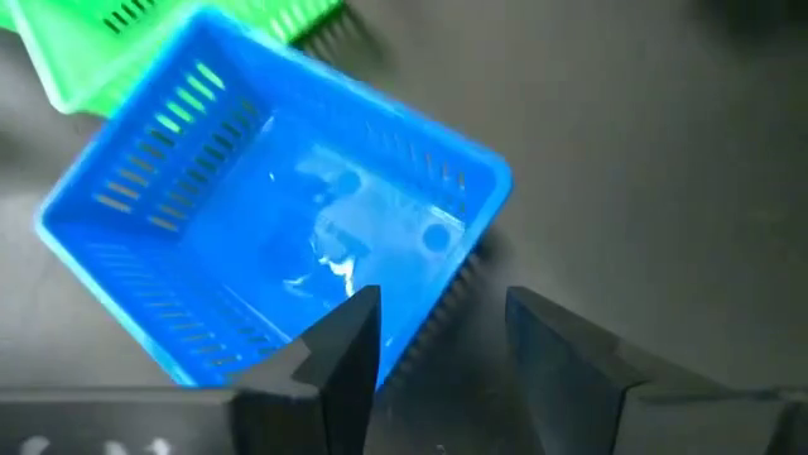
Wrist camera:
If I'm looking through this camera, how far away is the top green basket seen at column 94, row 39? 9.2 in
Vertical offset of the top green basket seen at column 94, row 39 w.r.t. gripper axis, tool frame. Up by 3.1 in
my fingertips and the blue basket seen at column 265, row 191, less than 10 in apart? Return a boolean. True
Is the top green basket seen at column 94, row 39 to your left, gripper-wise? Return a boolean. True
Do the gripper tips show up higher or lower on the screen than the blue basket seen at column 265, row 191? Lower
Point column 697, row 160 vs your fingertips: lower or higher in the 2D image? Higher
